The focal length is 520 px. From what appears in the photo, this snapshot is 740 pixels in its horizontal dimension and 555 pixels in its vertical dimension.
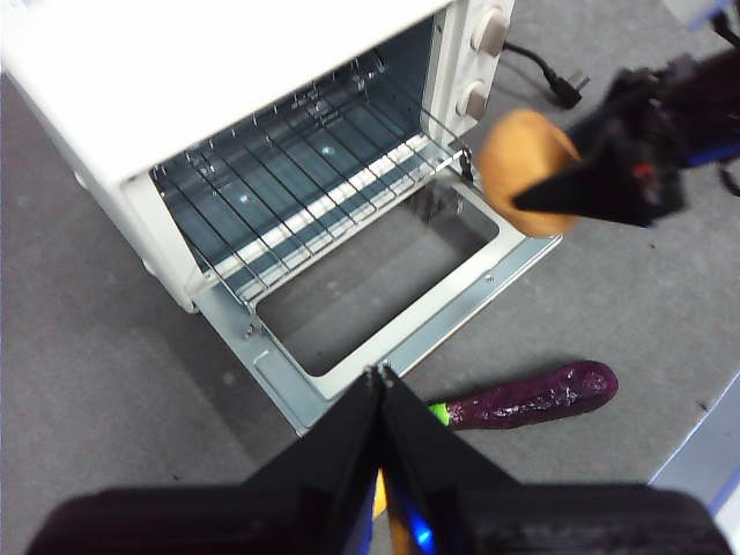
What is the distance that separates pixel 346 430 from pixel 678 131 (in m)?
0.297

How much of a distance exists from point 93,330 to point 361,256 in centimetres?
25.1

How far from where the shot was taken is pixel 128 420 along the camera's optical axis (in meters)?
0.432

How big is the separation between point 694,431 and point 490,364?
17.4cm

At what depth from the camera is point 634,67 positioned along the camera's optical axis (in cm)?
66.7

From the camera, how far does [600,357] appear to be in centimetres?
46.9

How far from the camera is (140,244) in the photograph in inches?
14.86

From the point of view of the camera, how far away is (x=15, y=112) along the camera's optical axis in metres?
0.600

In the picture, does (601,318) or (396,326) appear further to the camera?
(601,318)

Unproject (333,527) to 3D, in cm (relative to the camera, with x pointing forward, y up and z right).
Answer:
(7.3, -3.5, -0.6)

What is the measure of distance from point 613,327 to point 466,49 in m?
0.282

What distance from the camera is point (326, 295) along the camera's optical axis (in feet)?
1.623

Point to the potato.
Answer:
(527, 168)

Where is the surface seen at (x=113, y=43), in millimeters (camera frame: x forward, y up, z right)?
(346, 154, -174)

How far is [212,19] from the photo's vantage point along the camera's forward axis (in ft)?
1.187

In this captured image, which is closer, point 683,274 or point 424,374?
point 424,374

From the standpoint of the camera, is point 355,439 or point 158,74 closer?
point 355,439

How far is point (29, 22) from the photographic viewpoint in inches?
14.02
